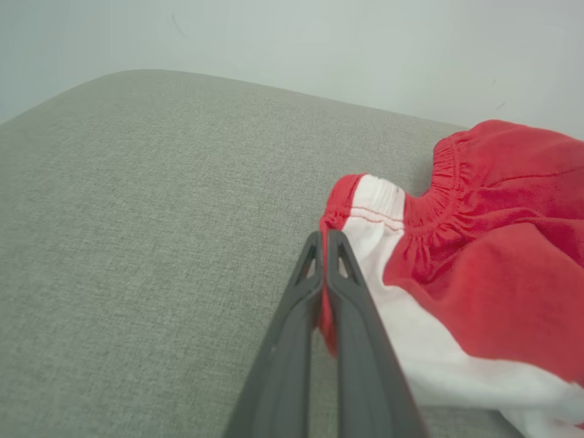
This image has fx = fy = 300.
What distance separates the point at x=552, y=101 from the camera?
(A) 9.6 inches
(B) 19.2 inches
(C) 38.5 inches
(B) 19.2 inches

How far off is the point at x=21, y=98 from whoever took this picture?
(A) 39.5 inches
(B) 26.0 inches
(B) 26.0 inches

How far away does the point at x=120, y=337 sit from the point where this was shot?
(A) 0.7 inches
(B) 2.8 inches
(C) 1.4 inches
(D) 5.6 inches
(D) 5.6 inches

